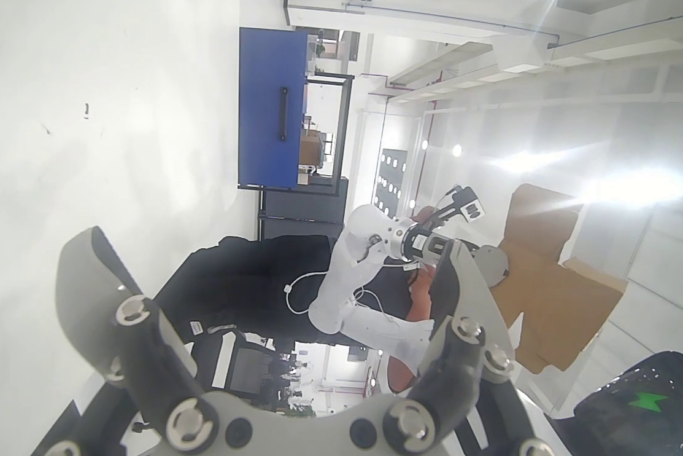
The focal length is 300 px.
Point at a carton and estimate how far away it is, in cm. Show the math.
Position in the image: (563, 300)
Edges: (509, 209), (585, 346)
Size in the image = √((585 - 509)² + (346 - 209)²) = 157 px
Physical size ≈ 19.1 cm
Depth = focal length × physical size / size in the image = 300 × 19.1 / 157 = 36.5 cm
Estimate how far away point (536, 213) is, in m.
0.38
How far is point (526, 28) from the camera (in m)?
4.69
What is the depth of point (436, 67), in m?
6.46
